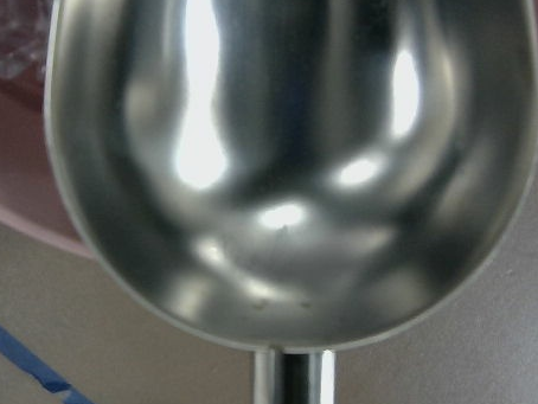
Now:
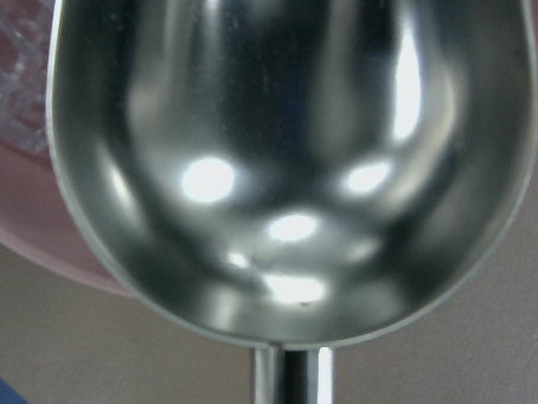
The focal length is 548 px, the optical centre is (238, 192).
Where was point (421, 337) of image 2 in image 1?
hidden
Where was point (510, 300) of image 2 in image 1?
hidden
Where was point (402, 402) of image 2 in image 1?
hidden
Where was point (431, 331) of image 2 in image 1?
hidden
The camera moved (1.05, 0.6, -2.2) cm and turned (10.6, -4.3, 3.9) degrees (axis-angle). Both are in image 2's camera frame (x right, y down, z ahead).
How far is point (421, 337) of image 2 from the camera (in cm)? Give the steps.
Match in image 1: hidden, so can't triangulate
Estimated depth ≈ 26.5 cm
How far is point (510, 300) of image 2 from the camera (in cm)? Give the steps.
Match in image 1: hidden, so can't triangulate
Estimated depth ≈ 26.6 cm
